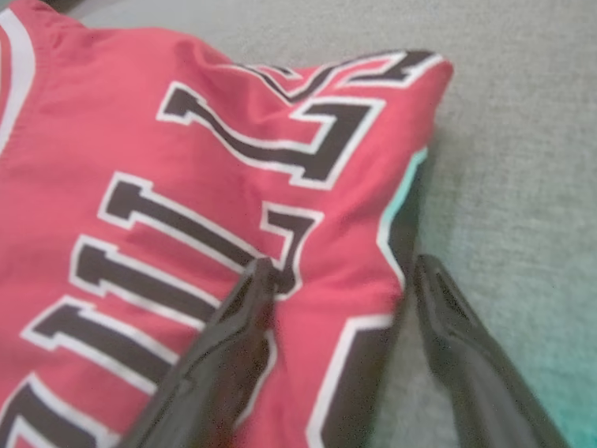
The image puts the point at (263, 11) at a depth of 23.0 centimetres.
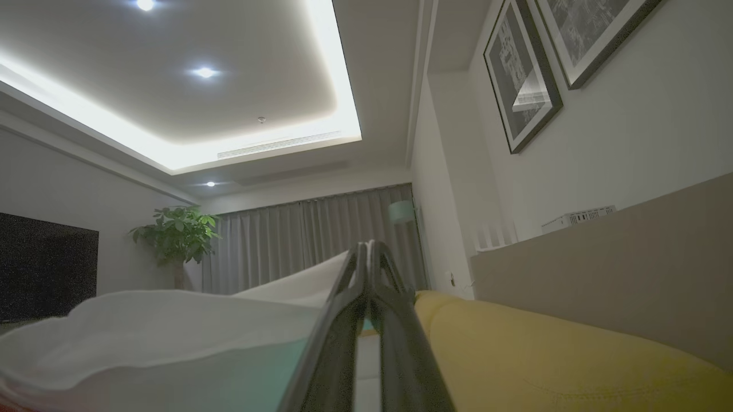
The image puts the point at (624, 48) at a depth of 72.8 centimetres.
